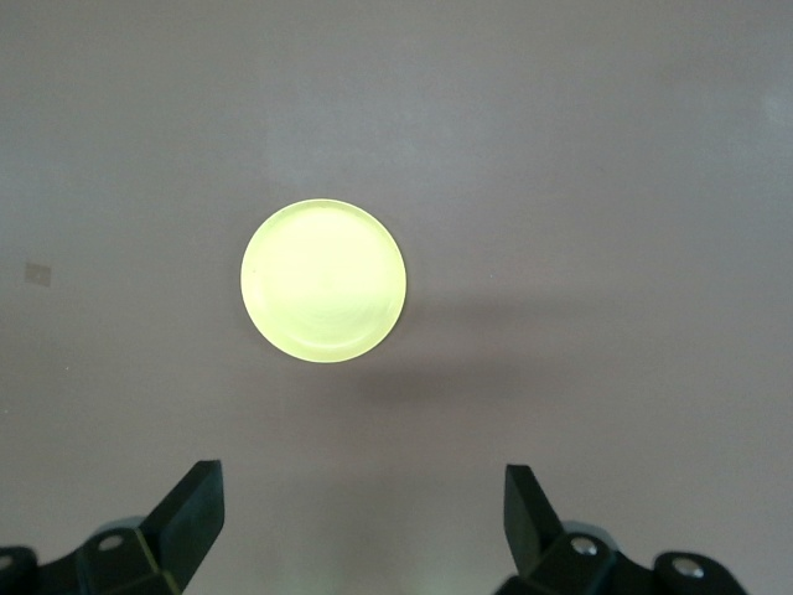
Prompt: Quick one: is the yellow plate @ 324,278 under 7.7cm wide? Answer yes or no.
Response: No

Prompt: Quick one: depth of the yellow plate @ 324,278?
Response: The yellow plate @ 324,278 sits about 22in away.

